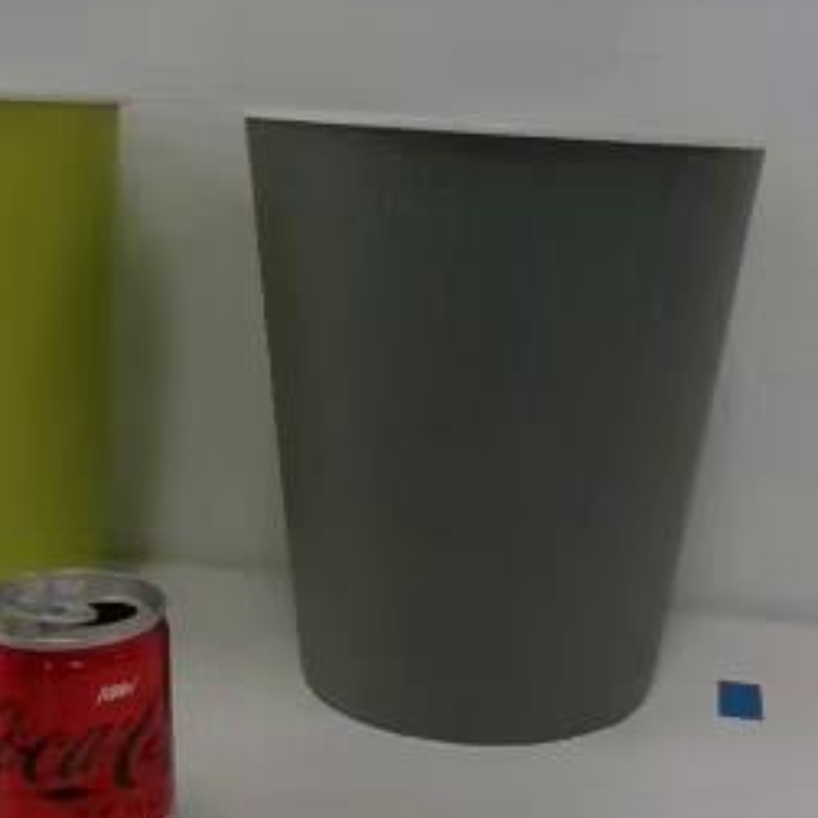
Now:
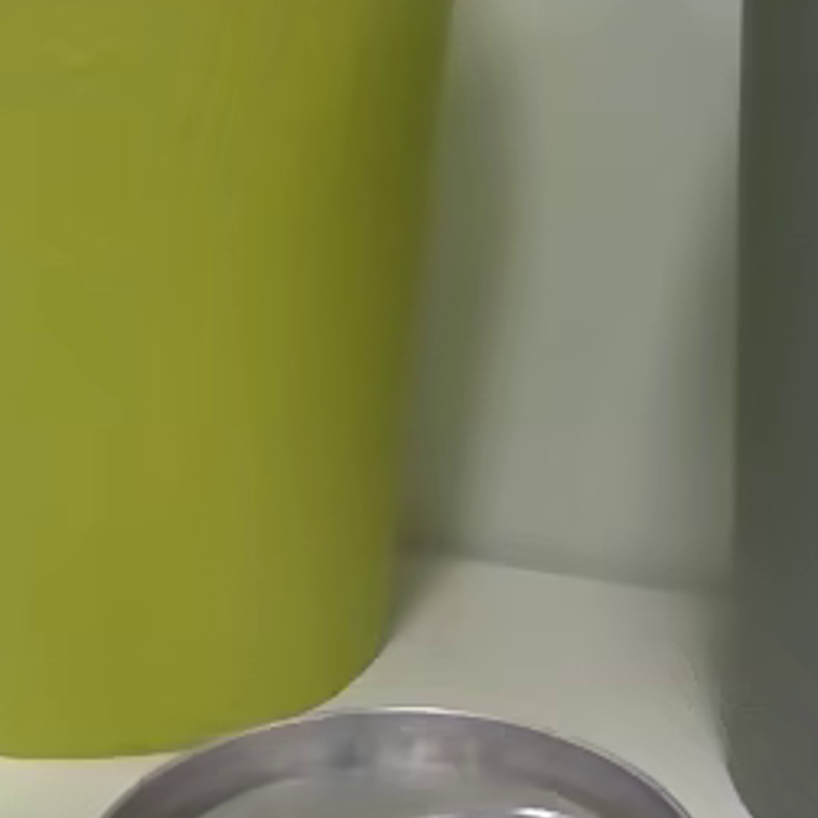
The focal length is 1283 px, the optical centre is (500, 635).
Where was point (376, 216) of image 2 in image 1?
[75, 357]
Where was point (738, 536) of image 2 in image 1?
[289, 528]
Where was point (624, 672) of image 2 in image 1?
[252, 621]
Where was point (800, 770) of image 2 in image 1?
[324, 651]
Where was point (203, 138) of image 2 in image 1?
out of view
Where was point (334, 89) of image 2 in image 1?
[46, 293]
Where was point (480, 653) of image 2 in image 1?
hidden
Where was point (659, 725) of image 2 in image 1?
[268, 646]
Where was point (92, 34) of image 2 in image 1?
out of view
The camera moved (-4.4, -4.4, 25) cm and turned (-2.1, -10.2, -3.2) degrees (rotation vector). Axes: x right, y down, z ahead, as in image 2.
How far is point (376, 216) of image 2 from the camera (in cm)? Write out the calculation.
Same point in image 1: (75, 357)
Lens distortion: small
Corrected for the turn = (75, 357) rotated by (2.1, 10.2, 3.2) degrees = (331, 303)
Parallax in y = 303 - 216 = 87 px
Pixels from centre = 303 - 635 = -332 px
Depth = (focal length * move down - pixels from centre * move ahead) / parallax = (1283 * (-4.4) - (-332) * 25) / 87 = (-5645.2 - (-8300)) / 87 = 2654.8 / 87 = 30.5 cm
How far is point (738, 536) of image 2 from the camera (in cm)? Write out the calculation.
Same point in image 1: (289, 528)
Lens distortion: small
Corrected for the turn = (289, 528) rotated by (2.1, 10.2, 3.2) degrees = (526, 477)
Parallax in x = 526 - 738 = -212 px
Pixels from centre = 526 - 500 = 26 px
Depth = (focal length * move right - pixels from centre * move ahead) / parallax = (1283 * (-4.4) - 26 * 25) / (-212) = (-5645.2 - 650) / (-212) = -6295.2 / (-212) = 29.7 cm
